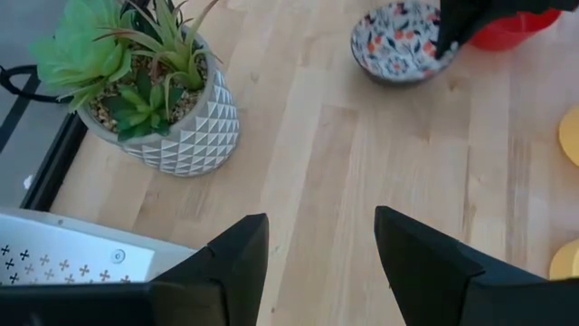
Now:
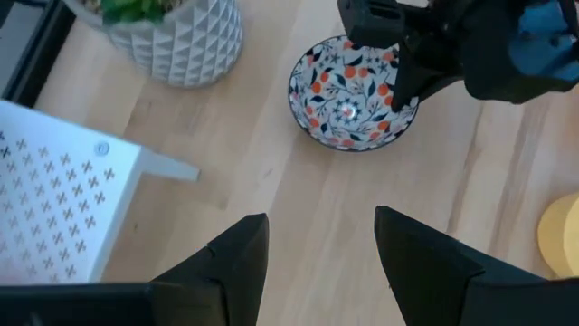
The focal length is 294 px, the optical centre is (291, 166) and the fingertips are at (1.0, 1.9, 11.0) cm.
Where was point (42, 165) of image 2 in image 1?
[62, 277]
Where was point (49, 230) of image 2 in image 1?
out of view
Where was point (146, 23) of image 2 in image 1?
[155, 135]
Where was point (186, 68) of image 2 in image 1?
[191, 162]
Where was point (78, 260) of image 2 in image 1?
out of view
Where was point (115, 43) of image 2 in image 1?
[127, 151]
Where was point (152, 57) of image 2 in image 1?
[160, 159]
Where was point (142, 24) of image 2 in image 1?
[152, 137]
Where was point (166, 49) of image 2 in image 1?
[173, 151]
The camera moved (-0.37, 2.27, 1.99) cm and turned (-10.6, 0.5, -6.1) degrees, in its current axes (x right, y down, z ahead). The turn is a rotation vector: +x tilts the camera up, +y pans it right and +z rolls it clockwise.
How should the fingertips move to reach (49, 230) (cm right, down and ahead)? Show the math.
In image 1: out of view, so can't triangulate
Depth by eye ≈ 18.2 cm
Right of the camera ≈ -15.2 cm
Down from the camera ≈ 4.0 cm
From the fingertips = (right, down, depth) - fingertips = (-15.2, 4.0, 18.2) - (1.0, 1.9, 11.0) = (-16.2, 2.1, 7.2) cm
Would closing now pinch that exact spot? no
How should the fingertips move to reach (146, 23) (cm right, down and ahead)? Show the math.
In image 1: (155, 135)
Lens distortion: small
Without the rotation = (155, 135) rotated by (10.6, -0.5, 6.1) degrees = (153, 63)
Disparity in y = 63 - 23 = 40 px
Pixels from centre = 63 - 166 = -103 px
Depth = (focal length × move down - pixels from centre × move ahead) / disparity = (294 × 2.27 - (-103) × 1.99) / 40 = (667.38 - (-204.97)) / 40 = 872.35 / 40 = 21.8 cm
Right of the camera ≈ -11.0 cm
Down from the camera ≈ -10.7 cm
From the fingertips = (right, down, depth) - fingertips = (-11.0, -10.7, 21.8) - (1.0, 1.9, 11.0) = (-12.0, -12.6, 10.8) cm
Would closing now pinch that exact spot? no
